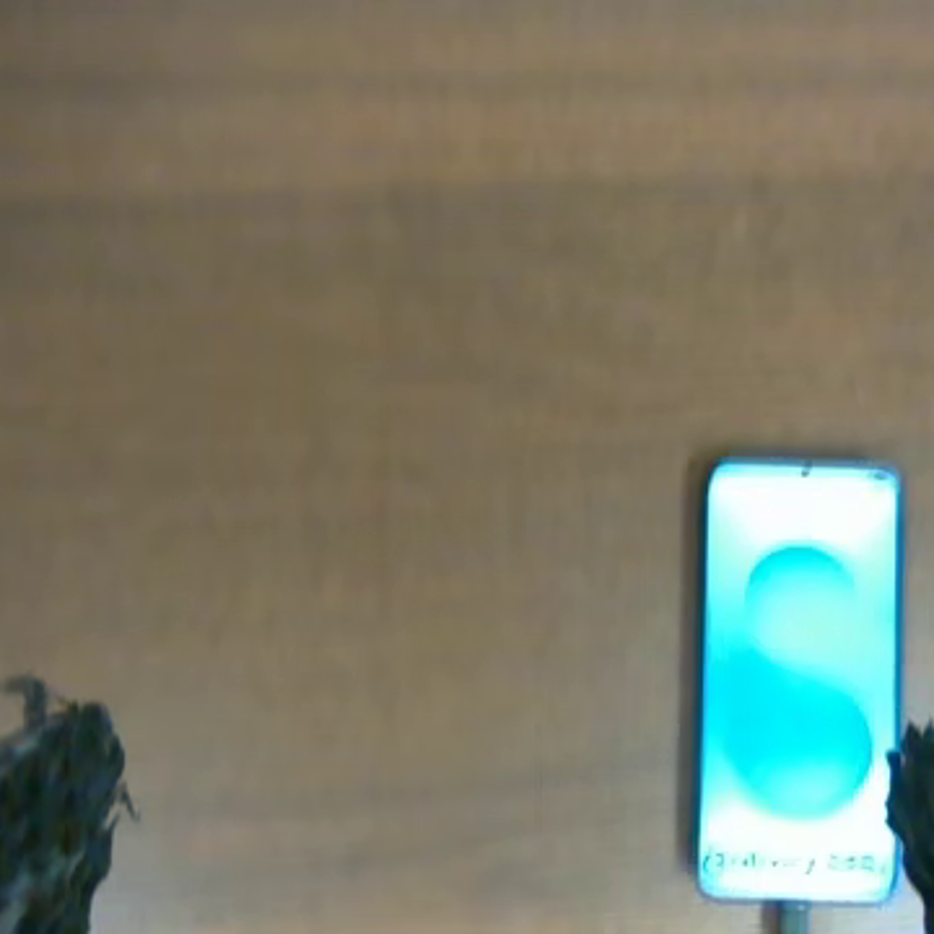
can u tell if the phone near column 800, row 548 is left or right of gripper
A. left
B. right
B.
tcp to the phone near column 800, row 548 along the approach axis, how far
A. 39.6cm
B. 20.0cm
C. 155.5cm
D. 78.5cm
B.
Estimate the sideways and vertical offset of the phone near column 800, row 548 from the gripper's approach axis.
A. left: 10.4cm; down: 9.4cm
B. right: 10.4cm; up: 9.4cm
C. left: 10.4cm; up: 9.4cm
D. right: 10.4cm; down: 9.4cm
D.
